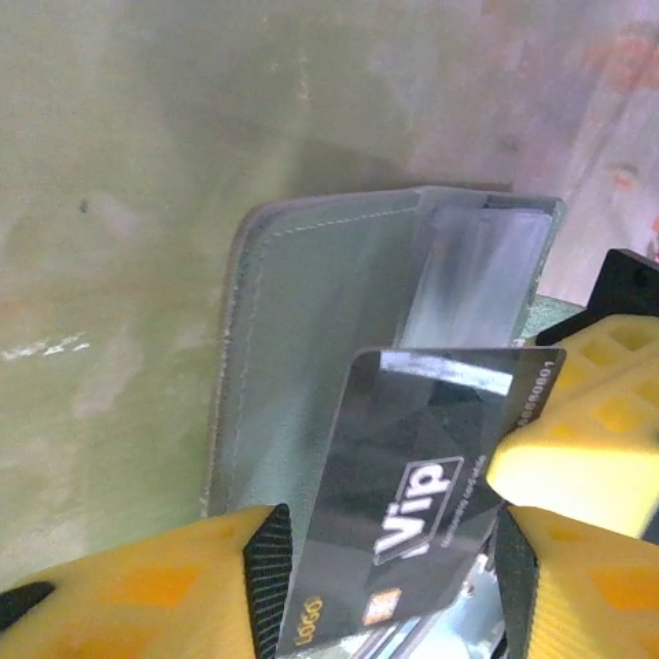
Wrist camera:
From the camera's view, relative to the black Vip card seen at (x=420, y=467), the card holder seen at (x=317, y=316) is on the left.
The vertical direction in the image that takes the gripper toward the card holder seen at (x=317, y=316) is up.
